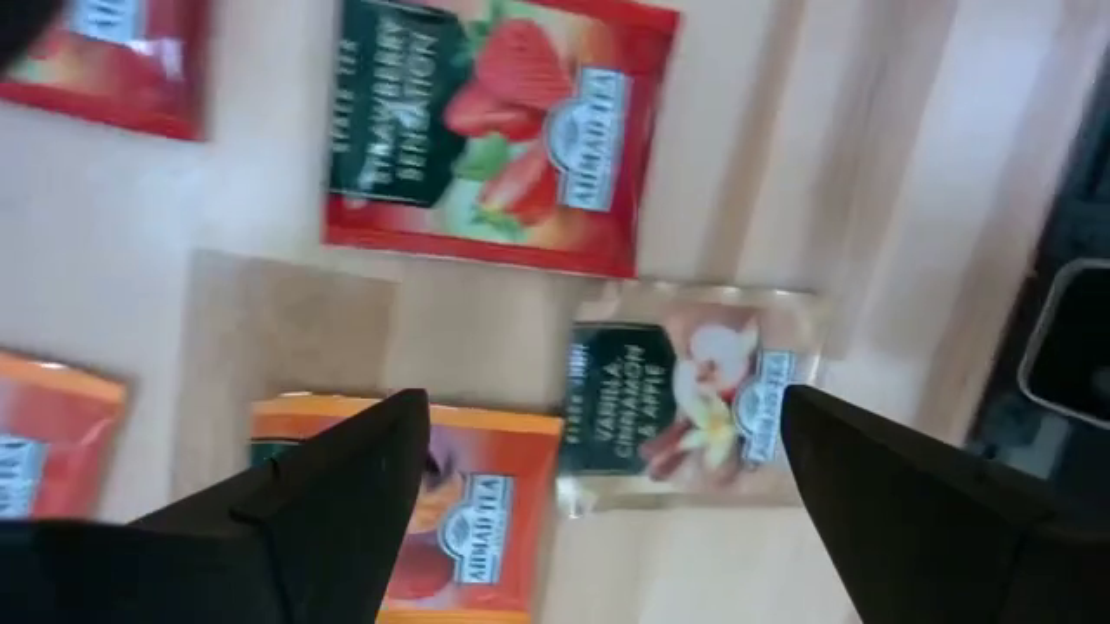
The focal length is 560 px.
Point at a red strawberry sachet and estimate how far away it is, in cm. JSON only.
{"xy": [498, 89], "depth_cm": 12.6}
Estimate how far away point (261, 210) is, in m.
0.125
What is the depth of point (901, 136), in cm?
15.2
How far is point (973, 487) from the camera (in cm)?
6.6
